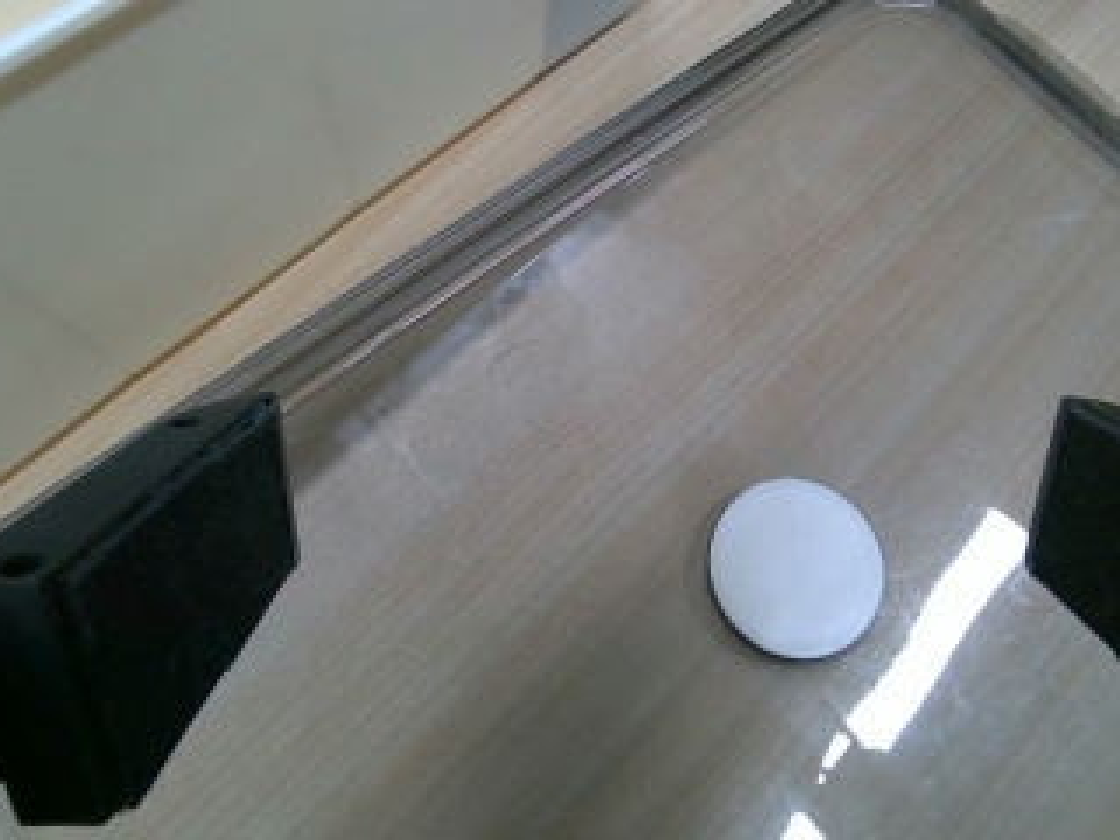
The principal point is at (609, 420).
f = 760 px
Locate the small white disc in 3D relative to the camera. Output x, y, z in m, where the axes are x right, y up, z forward.
=> (0.037, -0.029, 0.150)
